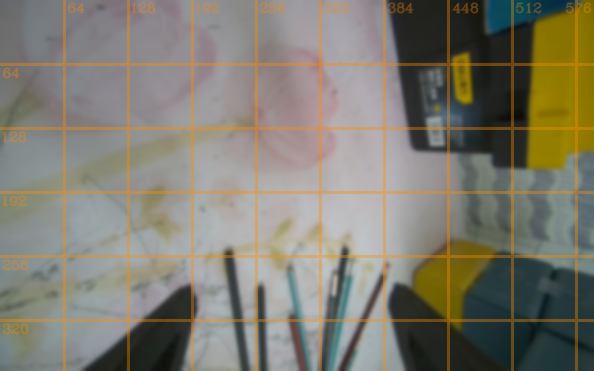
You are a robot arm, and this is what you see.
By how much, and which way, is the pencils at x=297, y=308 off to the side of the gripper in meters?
Right by 0.005 m.
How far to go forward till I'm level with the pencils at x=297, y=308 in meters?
0.081 m.
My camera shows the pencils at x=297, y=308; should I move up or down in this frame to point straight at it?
Down.
